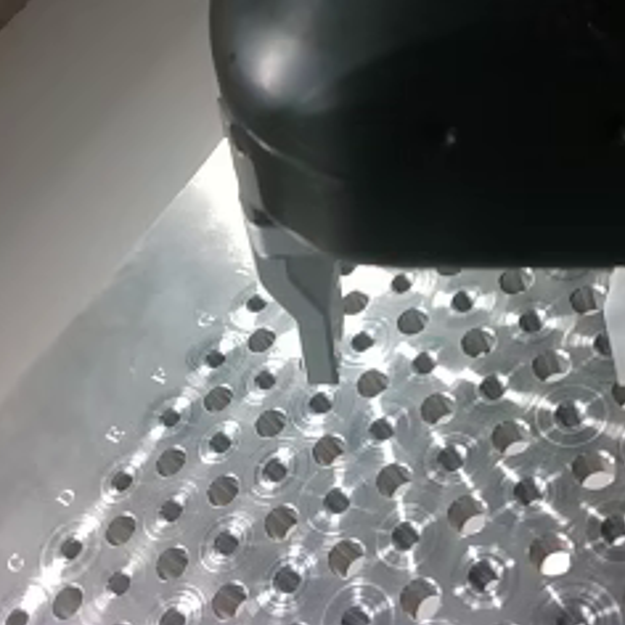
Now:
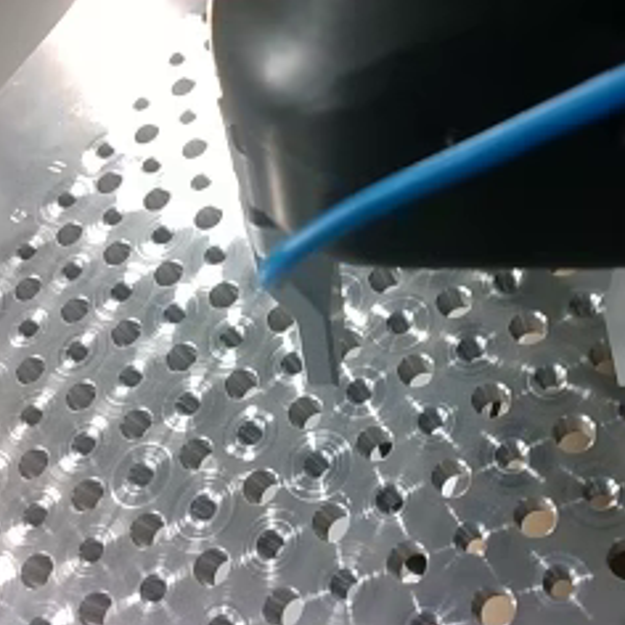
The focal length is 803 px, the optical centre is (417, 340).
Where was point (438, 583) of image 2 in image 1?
out of view
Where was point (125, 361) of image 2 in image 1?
[330, 483]
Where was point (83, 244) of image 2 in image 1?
[276, 351]
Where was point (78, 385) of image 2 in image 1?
[276, 510]
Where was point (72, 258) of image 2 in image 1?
[265, 366]
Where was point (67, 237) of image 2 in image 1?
[258, 342]
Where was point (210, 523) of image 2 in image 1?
out of view
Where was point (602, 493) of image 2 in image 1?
out of view
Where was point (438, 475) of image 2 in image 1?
out of view
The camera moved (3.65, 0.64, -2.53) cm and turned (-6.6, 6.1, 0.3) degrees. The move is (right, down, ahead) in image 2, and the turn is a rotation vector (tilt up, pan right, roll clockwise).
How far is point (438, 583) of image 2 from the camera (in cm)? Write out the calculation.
In image 1: out of view, so can't triangulate
Depth by eye ≈ 16.6 cm
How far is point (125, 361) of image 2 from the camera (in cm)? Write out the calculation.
In image 1: (330, 483)
Lens distortion: small
Without the rotation = (330, 483) rotated by (6.6, -6.1, -0.3) degrees = (244, 391)
Shift in x = 244 − 125 = 119 px
Pixels from centre = 244 − 417 = -173 px
Depth = (focal length × move right − pixels from centre × move ahead) / shift = (803 × 3.65 − (-173) × (-2.53)) / 119 = (2930.95 − 437.69) / 119 = 2493.26 / 119 = 21.0 cm
